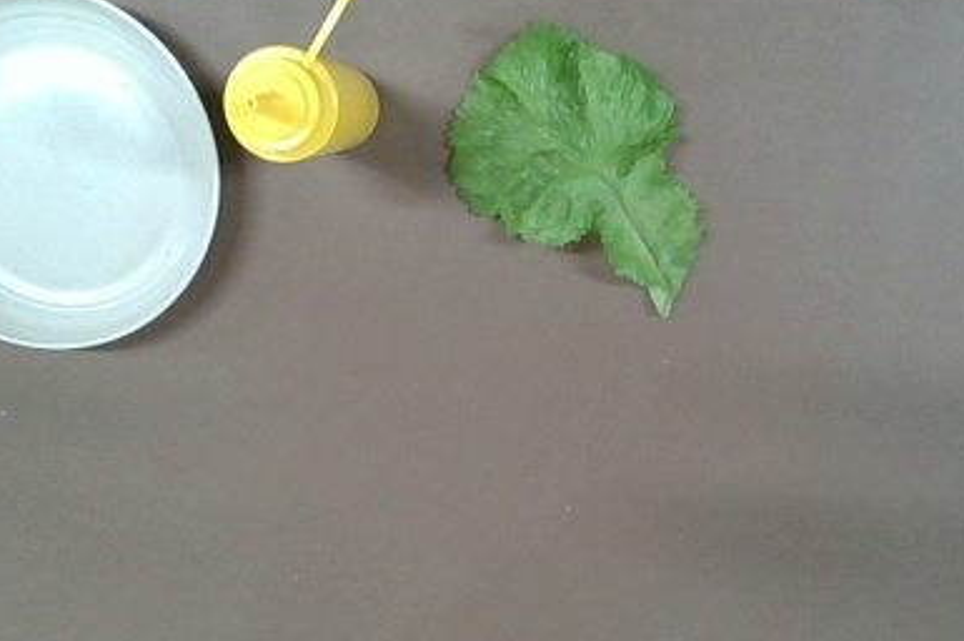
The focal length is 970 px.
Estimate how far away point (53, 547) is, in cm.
59.7
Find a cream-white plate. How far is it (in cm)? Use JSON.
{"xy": [38, 141], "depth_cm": 53.9}
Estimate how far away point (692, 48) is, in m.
0.53
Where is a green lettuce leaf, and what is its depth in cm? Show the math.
Location: (562, 133)
Opposite edges: (468, 94), (699, 214)
Size in pixels = sqrt((699 - 468)^2 + (214 - 94)^2) = 260 px
Actual size ≈ 14.3 cm
Depth = focal length * actual size / size in pixels = 970 * 14.3 / 260 = 53.4 cm
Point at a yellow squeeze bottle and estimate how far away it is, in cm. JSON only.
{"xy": [294, 103], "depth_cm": 38.8}
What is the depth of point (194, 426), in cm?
57.7
